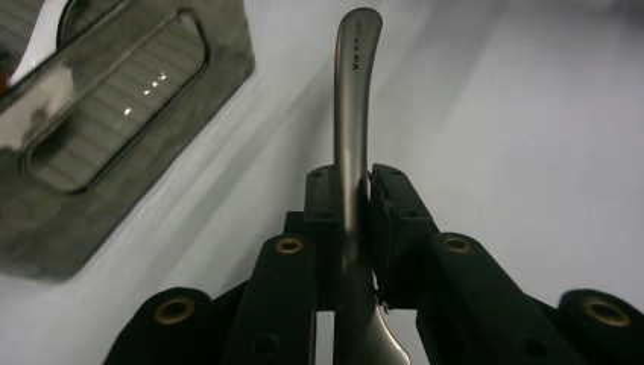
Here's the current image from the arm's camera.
Report the depth value at the spot at (176, 307).
=> About 0.061 meters
Report the depth value at the spot at (309, 26).
=> About 0.211 meters
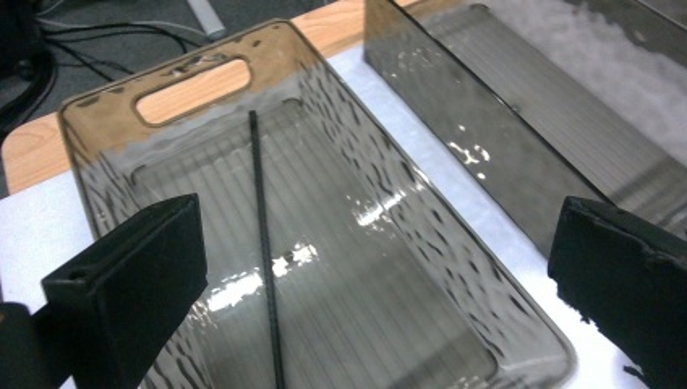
Report the depth value at the spot at (294, 315).
=> About 0.221 meters
Report the depth value at the spot at (240, 297).
=> About 0.226 meters
